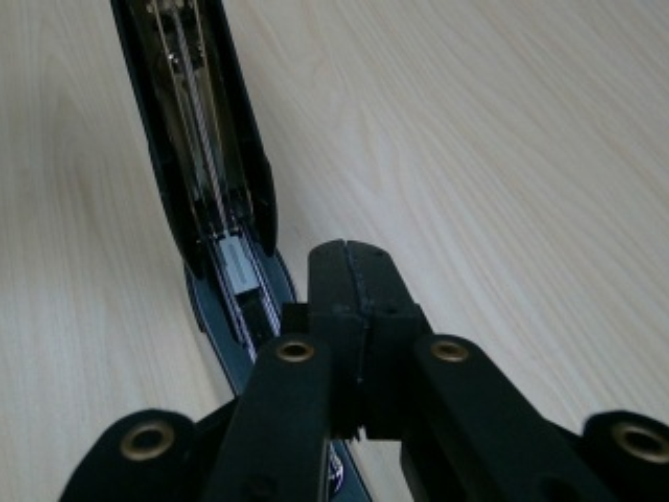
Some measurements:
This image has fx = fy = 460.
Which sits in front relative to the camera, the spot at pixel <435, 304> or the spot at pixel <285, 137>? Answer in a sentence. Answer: When the spot at pixel <435, 304> and the spot at pixel <285, 137> are compared by distance to the camera, the closer is the spot at pixel <435, 304>.
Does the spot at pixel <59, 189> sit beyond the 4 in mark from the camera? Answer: yes
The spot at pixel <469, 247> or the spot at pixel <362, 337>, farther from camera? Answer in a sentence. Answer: Between the spot at pixel <469, 247> and the spot at pixel <362, 337>, the one lying at greater depth is the spot at pixel <469, 247>.
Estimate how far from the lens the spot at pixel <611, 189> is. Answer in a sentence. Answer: The spot at pixel <611, 189> sits 12.4 in from the camera.
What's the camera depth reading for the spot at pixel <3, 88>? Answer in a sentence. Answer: The range from the camera to the spot at pixel <3, 88> is 11.5 in.
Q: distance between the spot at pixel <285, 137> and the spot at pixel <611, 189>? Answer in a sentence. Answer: The distance separating the spot at pixel <285, 137> and the spot at pixel <611, 189> is roughly 8.7 in.
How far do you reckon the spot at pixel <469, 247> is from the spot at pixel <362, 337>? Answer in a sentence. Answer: The segment joining the spot at pixel <469, 247> and the spot at pixel <362, 337> has a length of 8.4 in.
